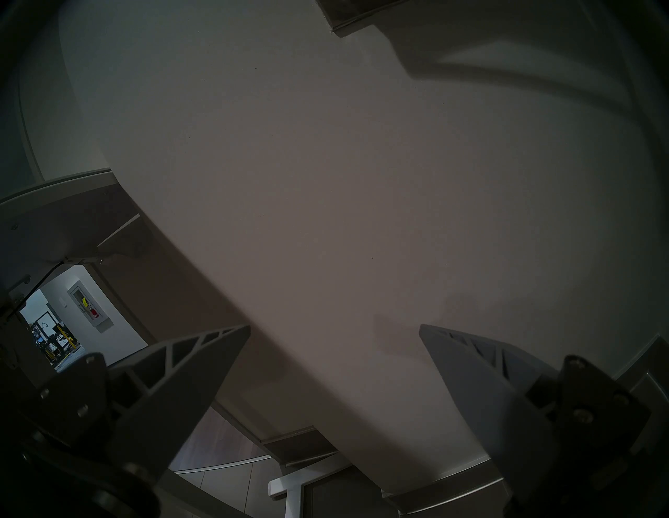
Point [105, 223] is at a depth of 393 millimetres.
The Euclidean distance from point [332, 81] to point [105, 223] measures 452 millimetres.
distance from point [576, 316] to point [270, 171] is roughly 510 millimetres
